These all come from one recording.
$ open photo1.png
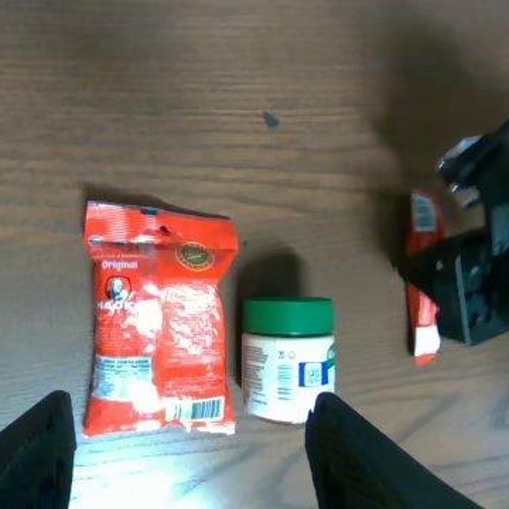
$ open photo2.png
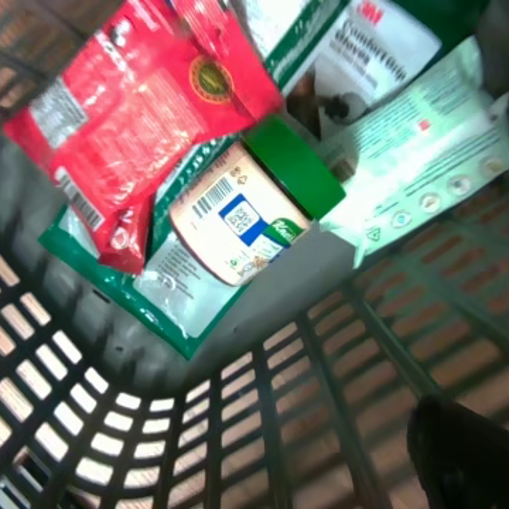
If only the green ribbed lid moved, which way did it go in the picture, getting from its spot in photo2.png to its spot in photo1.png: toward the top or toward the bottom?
Toward the bottom
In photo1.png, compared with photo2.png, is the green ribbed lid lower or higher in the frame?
Lower
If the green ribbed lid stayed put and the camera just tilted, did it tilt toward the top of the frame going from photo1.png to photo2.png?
No
